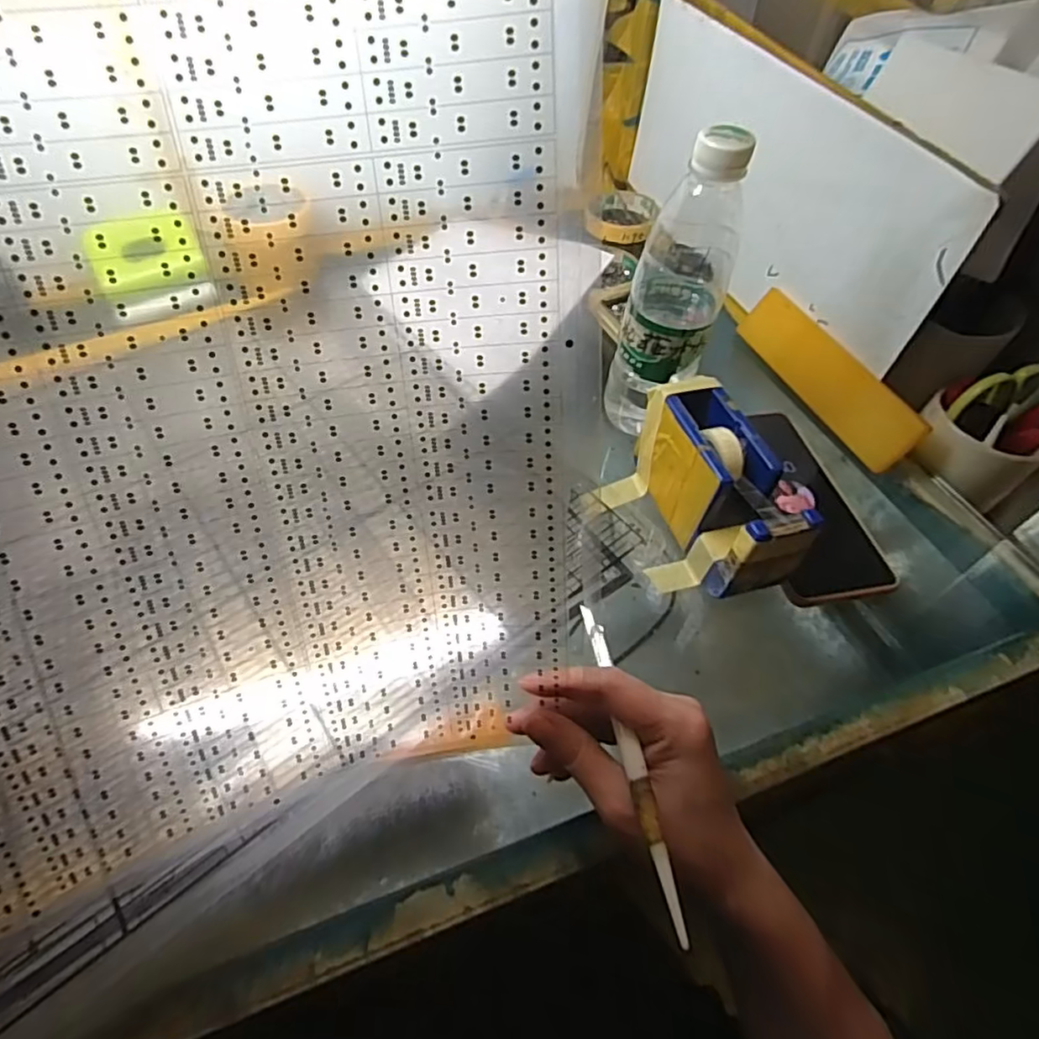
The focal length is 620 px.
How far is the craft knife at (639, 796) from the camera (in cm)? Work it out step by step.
Edge pixels: (584, 605), (689, 948)
Actual size parallel to the image plane ≈ 17.2 cm
Size in pixels = √((689 − 584)² + (948 − 605)²) = 359 px
Depth = focal length × actual size / size in pixels = 620 × 17.2 / 359 = 29.7 cm
